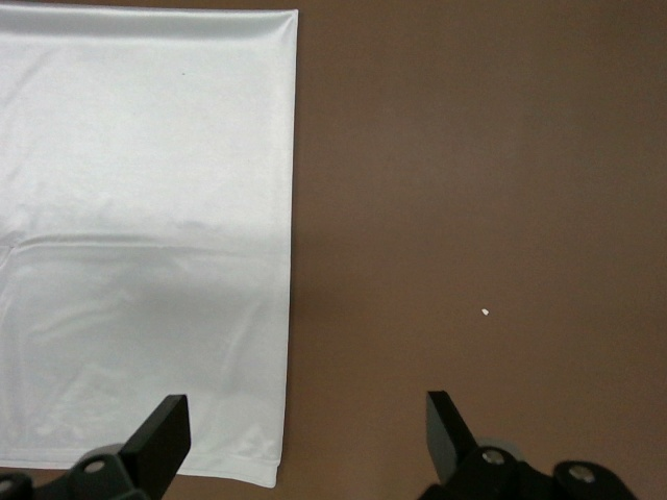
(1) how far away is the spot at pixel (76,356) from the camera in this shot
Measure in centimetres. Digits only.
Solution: 63.0
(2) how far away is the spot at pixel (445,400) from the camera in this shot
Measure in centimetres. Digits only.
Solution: 13.6
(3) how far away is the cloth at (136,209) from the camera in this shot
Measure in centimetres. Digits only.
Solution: 59.2
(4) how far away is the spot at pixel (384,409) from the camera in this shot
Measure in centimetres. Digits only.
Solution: 62.6
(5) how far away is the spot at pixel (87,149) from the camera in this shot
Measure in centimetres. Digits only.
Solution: 58.1
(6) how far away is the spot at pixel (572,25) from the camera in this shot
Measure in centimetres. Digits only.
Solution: 53.5
